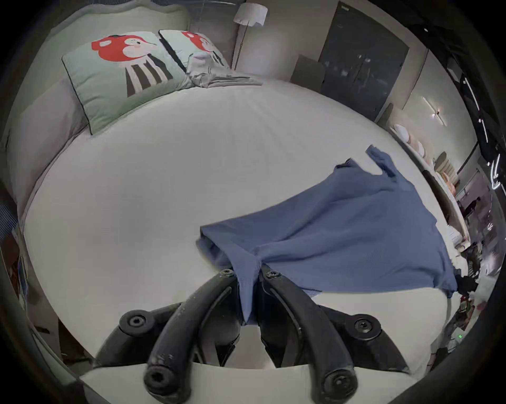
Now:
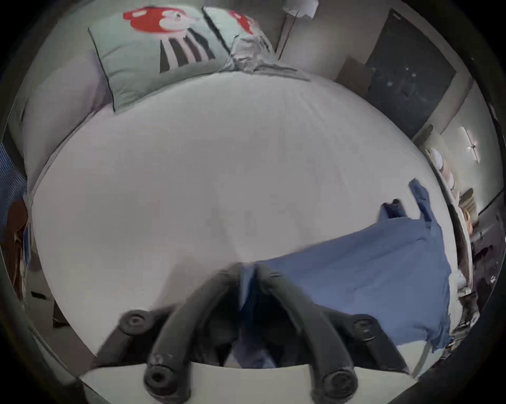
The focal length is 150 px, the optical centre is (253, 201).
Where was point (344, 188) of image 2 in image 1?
[294, 161]
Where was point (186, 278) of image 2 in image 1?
[167, 245]
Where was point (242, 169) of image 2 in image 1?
[204, 160]
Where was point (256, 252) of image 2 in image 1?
[222, 215]
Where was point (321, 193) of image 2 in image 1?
[273, 167]
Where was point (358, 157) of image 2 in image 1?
[307, 137]
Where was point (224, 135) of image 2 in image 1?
[187, 139]
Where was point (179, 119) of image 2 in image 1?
[150, 133]
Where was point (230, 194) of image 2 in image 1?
[196, 178]
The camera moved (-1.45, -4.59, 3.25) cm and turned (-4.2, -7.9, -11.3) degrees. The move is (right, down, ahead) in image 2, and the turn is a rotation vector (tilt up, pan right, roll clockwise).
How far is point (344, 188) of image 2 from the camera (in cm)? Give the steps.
In image 1: (294, 161)
Lens distortion: too large to triangulate
Depth ≈ 18.4 cm
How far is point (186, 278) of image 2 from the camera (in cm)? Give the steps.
In image 1: (167, 245)
Lens distortion: too large to triangulate
Depth ≈ 10.5 cm
